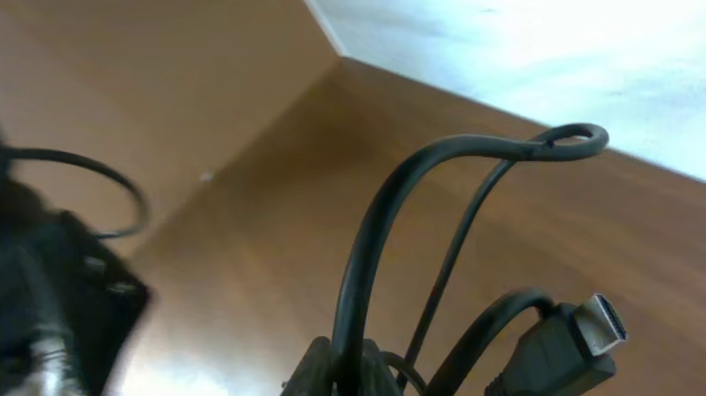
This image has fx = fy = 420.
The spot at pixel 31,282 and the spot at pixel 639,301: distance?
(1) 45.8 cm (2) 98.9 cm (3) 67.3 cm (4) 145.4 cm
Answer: (1)
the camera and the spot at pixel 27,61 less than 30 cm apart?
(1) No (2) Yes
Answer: (1)
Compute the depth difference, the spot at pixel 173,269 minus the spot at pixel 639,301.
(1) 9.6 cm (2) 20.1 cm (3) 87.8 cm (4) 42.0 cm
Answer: (4)
